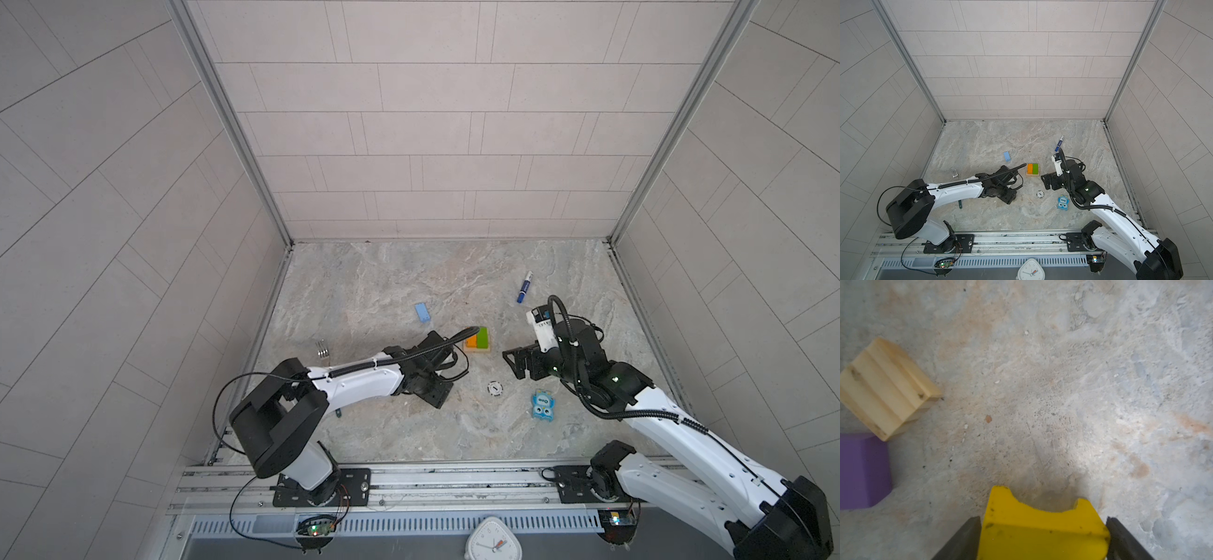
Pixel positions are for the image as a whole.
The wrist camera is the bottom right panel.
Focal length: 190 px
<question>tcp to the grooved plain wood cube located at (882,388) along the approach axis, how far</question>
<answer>1.7 cm</answer>
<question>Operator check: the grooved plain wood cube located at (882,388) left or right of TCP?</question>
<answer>left</answer>
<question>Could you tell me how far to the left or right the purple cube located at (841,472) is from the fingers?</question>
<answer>left by 8.6 cm</answer>
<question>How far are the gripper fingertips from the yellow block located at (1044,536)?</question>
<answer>2.0 cm</answer>
